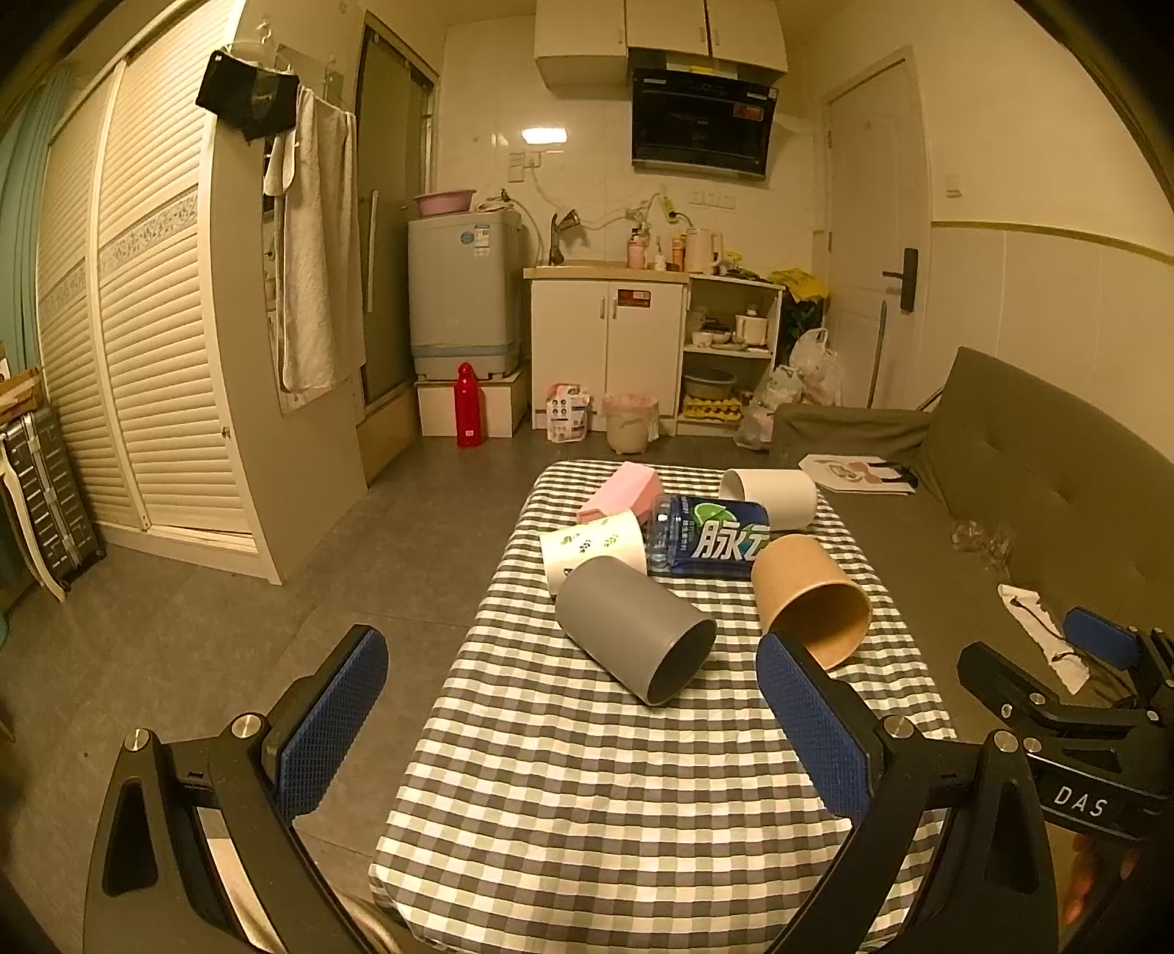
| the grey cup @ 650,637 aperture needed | 6.6 cm. |
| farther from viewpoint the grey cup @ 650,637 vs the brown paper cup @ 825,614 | The brown paper cup. |
